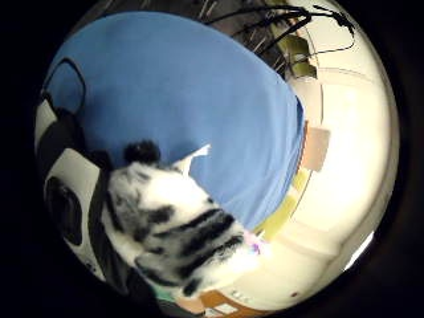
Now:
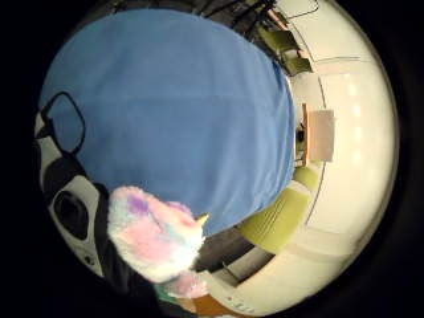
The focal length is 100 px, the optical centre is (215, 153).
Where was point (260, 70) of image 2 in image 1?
[292, 130]
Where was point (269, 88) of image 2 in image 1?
[293, 142]
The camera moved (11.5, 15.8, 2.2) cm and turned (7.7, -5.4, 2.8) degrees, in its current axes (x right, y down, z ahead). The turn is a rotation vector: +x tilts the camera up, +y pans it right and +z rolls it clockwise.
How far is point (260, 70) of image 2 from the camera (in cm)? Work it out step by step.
In image 1: (292, 130)
Lens distortion: too large to triangulate
Estimated depth: about 18.6 cm
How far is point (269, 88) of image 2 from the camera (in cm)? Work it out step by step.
In image 1: (293, 142)
Lens distortion: too large to triangulate
Estimated depth: about 21.1 cm
